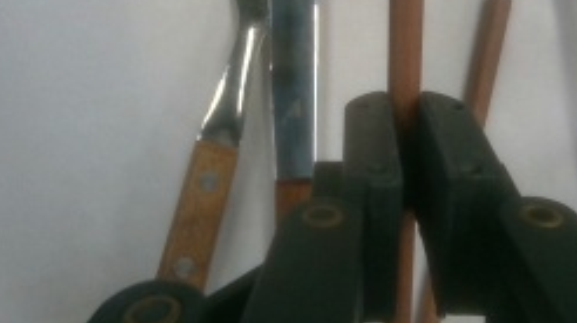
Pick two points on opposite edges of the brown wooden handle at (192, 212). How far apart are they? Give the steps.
True span ~ 1.4 cm
Opposite edges: (177, 208), (222, 220)
Span in the image = sqrt((222 - 177)**2 + (220 - 208)**2) = 47 px
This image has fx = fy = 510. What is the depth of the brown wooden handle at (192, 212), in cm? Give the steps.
Depth = focal length * true span / span in the image = 510 * 1.4 / 47 = 15.2 cm
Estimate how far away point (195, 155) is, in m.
0.150
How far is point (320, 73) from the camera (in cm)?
17.4
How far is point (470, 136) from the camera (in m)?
0.082
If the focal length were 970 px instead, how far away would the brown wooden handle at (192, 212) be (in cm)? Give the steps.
Depth = focal length * true span / span in the image = 970 * 1.4 / 47 = 28.9 cm
